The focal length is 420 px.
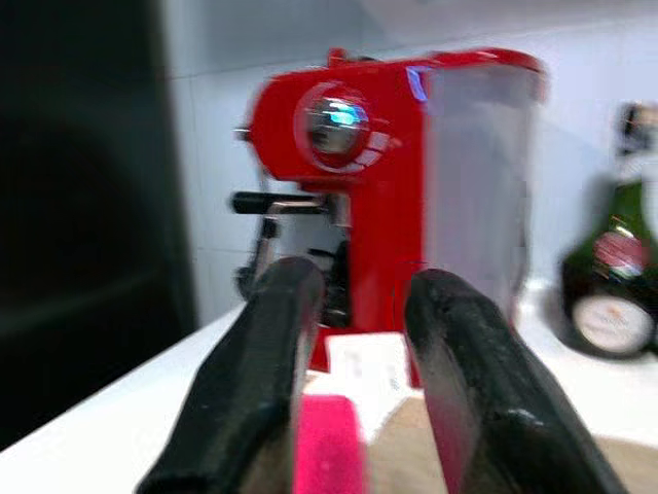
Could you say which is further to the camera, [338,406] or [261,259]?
[261,259]

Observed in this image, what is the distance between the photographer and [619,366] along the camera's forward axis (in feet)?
1.257

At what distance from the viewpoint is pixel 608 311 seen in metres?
0.370

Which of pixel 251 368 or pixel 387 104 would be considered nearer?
pixel 251 368

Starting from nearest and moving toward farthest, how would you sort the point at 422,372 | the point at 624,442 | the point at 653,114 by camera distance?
the point at 422,372 → the point at 624,442 → the point at 653,114

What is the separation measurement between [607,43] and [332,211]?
329 millimetres

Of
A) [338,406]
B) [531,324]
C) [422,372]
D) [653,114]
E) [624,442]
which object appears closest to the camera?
[422,372]

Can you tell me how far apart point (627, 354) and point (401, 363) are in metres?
0.216

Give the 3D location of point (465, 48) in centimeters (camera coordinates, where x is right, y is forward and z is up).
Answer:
(15.9, 47.6, 22.4)

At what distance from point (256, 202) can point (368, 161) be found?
0.535ft

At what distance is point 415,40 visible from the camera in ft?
1.619

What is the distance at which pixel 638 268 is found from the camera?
364 mm

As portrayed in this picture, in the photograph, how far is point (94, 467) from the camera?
274mm

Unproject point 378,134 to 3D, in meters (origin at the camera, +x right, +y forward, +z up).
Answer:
(0.039, 0.314, 0.083)

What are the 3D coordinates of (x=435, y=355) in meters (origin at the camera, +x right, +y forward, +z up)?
(0.020, 0.077, -0.021)

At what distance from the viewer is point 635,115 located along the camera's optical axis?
0.360 metres

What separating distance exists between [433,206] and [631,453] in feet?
0.694

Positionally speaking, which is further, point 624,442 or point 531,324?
point 531,324

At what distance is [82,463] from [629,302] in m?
0.448

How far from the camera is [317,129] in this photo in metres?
0.329

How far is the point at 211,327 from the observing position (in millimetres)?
483

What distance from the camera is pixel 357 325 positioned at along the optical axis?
358 mm

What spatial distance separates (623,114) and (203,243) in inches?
22.18
